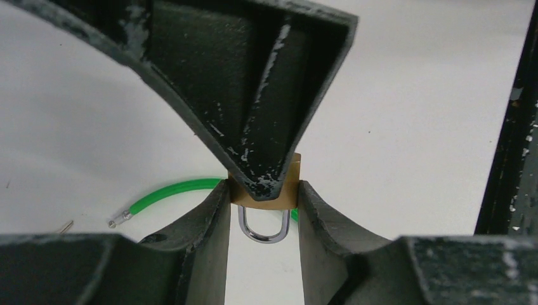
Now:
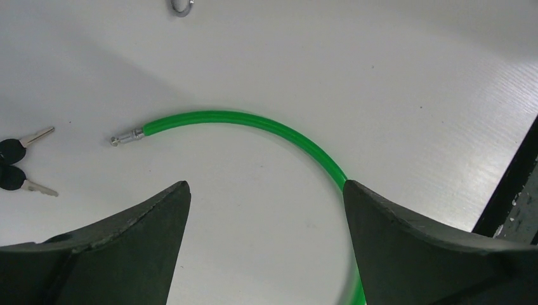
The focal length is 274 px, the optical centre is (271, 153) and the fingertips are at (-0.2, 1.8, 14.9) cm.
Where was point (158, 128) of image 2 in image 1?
[142, 206]
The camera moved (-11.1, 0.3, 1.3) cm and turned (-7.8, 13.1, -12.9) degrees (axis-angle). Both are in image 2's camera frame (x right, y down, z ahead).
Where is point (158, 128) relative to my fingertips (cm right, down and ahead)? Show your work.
Same point in image 1: (142, 206)
Lens distortion: small
Corrected for the turn = (142, 206) rotated by (7.8, -13.1, 12.9) degrees = (51, 131)
Parallax in x = 51 - 158 = -107 px
Pixels from centre = 51 - 271 = -220 px
Depth = (focal length * move right - pixels from centre * move ahead) / parallax = (274 * (-11.1) - (-220) * 1.3) / (-107) = (-3041.4 - (-286)) / (-107) = -2755.4 / (-107) = 25.8 cm
Right of the camera = (x - centre x) * depth / focal length = (158 - 271) * 25.8 / 274 = -10.6 cm
Down from the camera = (y - centre y) * depth / focal length = (128 - 153) * 25.8 / 274 = -2.4 cm
Offset = (right, down, depth) - fingertips = (-10.6, -2.4, 25.8) - (-0.2, 1.8, 14.9) = (-10.4, -4.2, 10.9) cm
If I closed now, would that point be between the fingertips? no
